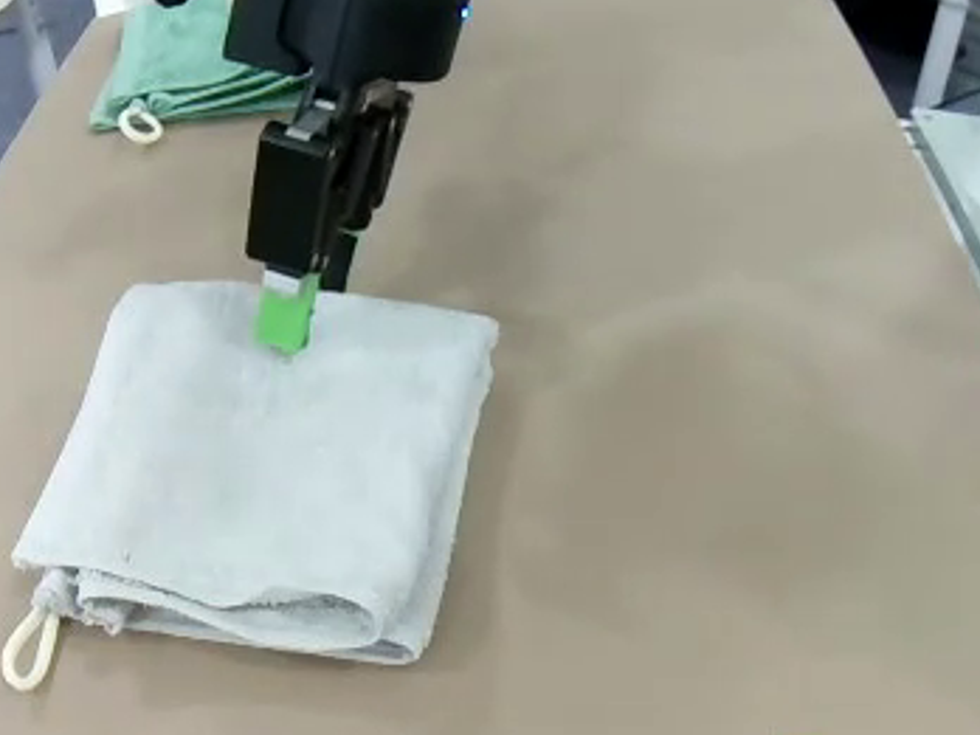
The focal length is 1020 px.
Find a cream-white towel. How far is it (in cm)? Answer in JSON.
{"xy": [252, 494], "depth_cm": 41.0}
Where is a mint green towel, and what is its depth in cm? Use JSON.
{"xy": [176, 71], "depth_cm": 62.8}
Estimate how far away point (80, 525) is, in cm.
39.7
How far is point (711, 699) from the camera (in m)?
0.37
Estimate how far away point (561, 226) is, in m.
0.54
